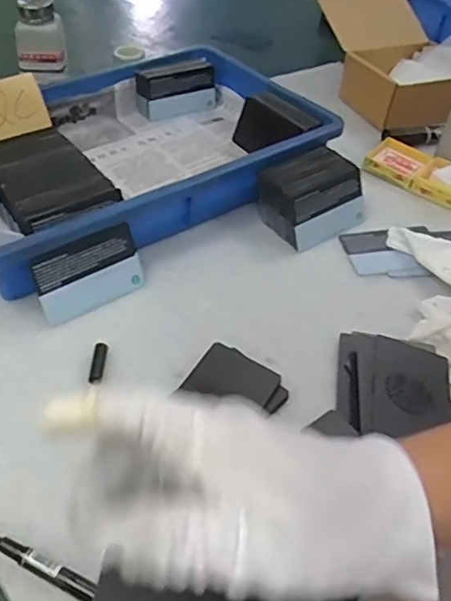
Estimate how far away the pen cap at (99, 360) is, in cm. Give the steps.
Opposite edges: (102, 342), (94, 384)
Physical size ≈ 3.1 cm
Apparent size = √((102 - 94)² + (384 - 342)²) = 43 px
Focal length ≈ 580 px
Distance from the camera = focal length · physical size / apparent size = 580 · 3.1 / 43 = 41.8 cm
